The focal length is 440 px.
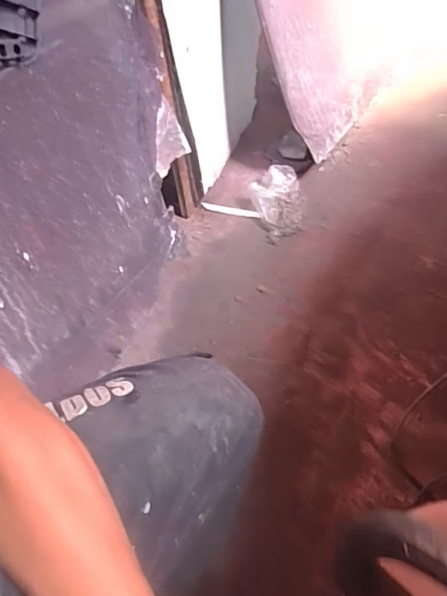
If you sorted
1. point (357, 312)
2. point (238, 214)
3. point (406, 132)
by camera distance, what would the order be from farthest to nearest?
point (406, 132) > point (238, 214) > point (357, 312)

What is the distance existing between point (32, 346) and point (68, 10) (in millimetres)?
428

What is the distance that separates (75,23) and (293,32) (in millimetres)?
604

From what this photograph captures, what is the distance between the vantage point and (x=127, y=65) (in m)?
0.597

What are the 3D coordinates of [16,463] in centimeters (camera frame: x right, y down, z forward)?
(-13.9, 11.1, 30.1)

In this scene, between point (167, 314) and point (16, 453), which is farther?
point (167, 314)

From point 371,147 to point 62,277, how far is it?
0.902 metres

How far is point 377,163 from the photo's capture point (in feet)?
3.672

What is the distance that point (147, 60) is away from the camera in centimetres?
61.7

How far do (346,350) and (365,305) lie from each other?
10.9 cm

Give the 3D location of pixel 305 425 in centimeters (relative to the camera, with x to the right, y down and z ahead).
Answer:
(12.9, 20.1, 71.3)

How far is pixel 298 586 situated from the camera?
1.914 feet

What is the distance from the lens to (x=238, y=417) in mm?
395

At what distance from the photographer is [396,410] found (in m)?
0.725

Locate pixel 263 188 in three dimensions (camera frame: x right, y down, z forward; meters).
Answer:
(0.092, -0.252, 1.018)

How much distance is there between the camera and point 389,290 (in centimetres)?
86.9

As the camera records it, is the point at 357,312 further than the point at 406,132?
No

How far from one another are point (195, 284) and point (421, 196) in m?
0.582

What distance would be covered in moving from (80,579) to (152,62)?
61.2 cm

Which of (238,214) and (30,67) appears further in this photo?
(238,214)

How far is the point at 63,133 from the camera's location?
56.0cm

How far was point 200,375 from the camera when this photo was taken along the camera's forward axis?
1.358 feet

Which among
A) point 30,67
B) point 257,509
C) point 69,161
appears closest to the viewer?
point 30,67
